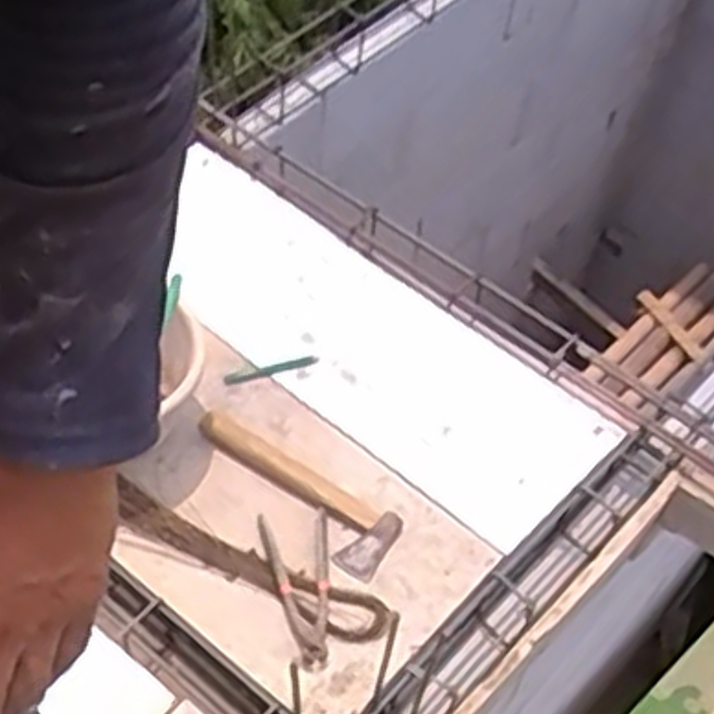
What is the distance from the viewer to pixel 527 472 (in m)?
1.561

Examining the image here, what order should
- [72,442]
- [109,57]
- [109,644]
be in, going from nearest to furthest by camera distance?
1. [109,57]
2. [72,442]
3. [109,644]

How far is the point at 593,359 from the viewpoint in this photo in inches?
64.68

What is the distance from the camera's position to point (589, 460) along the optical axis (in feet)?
5.147

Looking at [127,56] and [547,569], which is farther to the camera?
[547,569]

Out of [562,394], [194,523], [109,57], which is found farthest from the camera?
[562,394]

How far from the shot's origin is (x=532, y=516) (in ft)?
4.945

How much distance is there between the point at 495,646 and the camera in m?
1.492

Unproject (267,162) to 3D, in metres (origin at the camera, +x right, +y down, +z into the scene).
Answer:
(-0.150, -0.320, 1.921)

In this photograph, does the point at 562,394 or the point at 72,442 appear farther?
the point at 562,394

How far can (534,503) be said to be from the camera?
152.4 centimetres

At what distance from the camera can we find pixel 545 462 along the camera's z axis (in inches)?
61.92

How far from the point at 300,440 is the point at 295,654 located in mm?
338

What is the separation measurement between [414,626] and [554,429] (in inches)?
15.36

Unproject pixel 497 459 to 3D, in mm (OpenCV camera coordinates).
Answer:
(198, 145, 1577)

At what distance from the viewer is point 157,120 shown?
41.9 centimetres

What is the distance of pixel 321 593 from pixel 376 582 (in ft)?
0.248

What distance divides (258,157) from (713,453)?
0.881 m

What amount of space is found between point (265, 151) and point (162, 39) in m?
1.531

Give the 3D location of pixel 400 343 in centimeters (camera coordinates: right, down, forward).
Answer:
(6.6, -1.8, 172.7)

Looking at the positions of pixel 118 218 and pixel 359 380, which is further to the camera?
pixel 359 380

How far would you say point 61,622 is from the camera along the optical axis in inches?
19.62

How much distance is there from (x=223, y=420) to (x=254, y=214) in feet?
1.336
